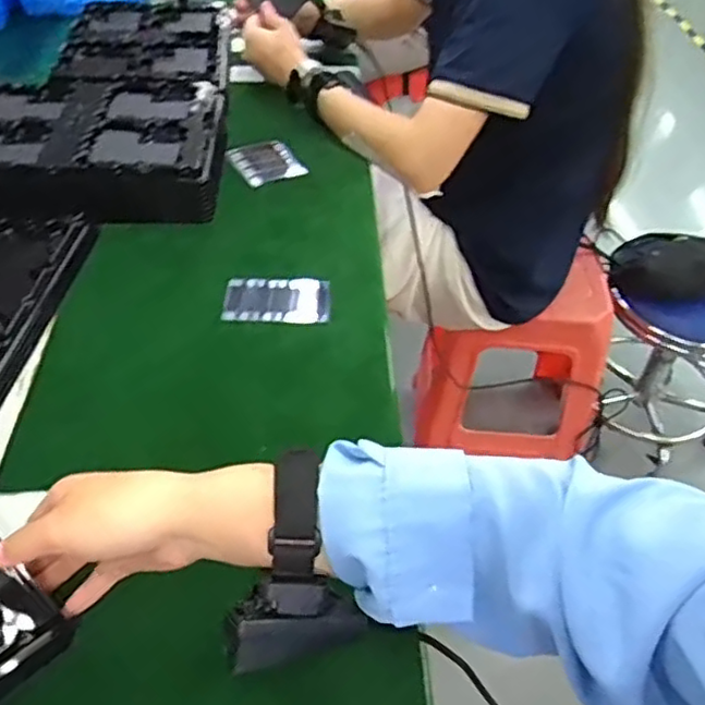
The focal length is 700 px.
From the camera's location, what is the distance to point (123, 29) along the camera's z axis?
1.040 m

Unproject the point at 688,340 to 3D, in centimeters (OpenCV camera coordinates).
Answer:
(59.4, -1.9, 122.9)

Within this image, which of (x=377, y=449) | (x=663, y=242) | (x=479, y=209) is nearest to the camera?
(x=377, y=449)

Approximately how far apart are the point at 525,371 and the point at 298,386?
1.158 metres

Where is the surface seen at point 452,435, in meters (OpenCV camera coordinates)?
(0.188, 0.156, 1.287)

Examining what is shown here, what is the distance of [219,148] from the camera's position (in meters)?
0.832

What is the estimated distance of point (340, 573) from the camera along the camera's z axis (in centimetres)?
35.9

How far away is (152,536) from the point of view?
355mm

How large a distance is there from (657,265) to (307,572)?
1.076 metres

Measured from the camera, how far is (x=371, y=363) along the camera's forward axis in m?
0.603

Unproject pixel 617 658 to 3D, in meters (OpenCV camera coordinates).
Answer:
(0.118, 0.136, 0.294)

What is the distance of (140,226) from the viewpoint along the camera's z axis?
75.9cm

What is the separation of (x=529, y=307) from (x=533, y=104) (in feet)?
1.009

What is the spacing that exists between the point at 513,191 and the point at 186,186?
1.441ft

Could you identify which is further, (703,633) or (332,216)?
(332,216)

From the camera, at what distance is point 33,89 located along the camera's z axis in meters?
0.869

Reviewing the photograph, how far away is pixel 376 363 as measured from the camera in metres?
0.601

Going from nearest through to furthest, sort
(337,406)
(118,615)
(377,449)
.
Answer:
(377,449), (118,615), (337,406)

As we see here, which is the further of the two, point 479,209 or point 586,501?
point 479,209

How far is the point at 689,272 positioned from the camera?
1234 mm

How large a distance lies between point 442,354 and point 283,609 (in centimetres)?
93.9

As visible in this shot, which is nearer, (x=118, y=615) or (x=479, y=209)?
(x=118, y=615)

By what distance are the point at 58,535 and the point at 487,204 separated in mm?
774
